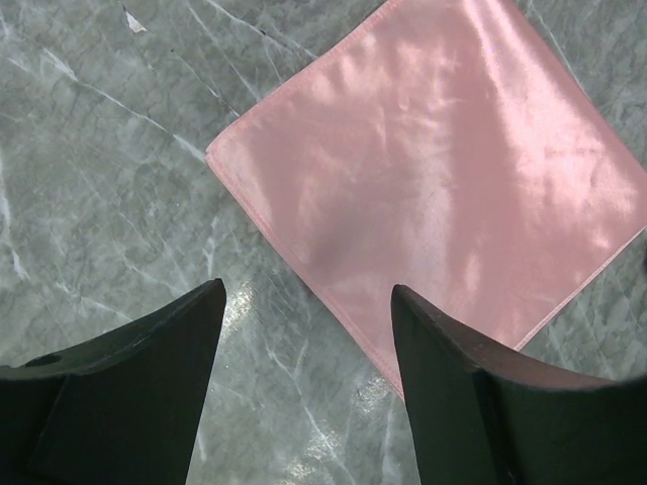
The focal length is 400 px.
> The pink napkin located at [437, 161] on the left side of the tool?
No
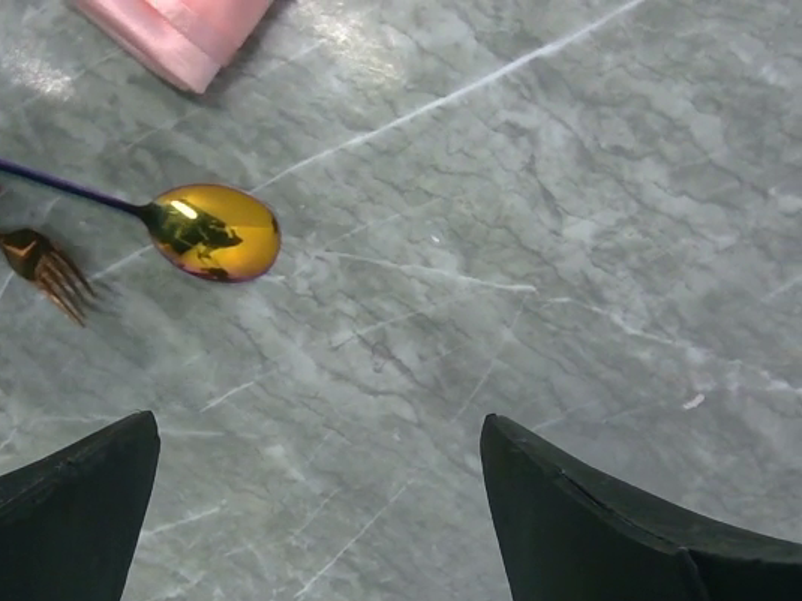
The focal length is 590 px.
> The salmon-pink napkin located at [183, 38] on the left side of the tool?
Yes
